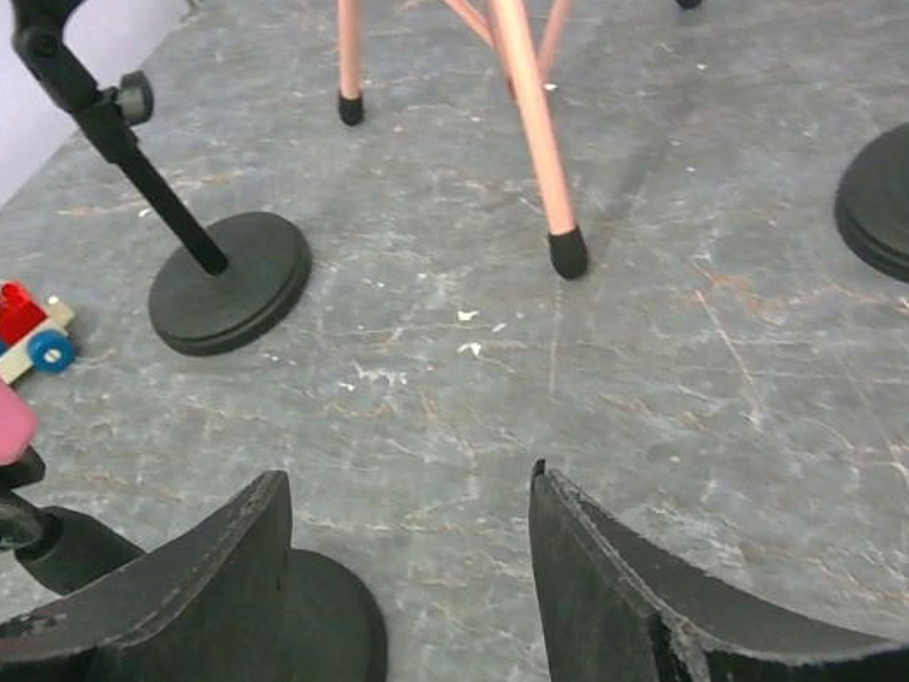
**Should someone who says the toy car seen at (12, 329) appears right of the gripper in the wrist camera view be corrected?**
Yes.

**Suppose the toy car moved straight down the image without any sideways drift. Would it end up in the right half of the frame?**
No.

